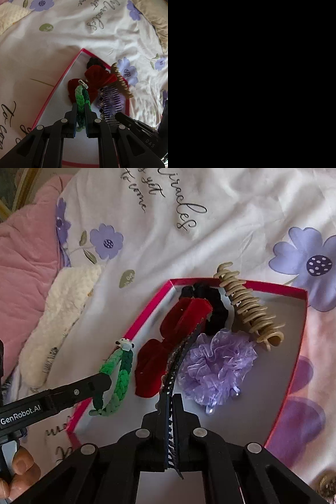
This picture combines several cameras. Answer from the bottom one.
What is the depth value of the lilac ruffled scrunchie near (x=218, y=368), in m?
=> 0.145
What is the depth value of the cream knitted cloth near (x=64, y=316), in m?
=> 0.464
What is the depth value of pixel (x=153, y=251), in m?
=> 0.383
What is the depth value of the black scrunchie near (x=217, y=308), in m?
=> 0.211
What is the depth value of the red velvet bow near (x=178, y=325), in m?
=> 0.188
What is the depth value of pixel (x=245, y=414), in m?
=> 0.133
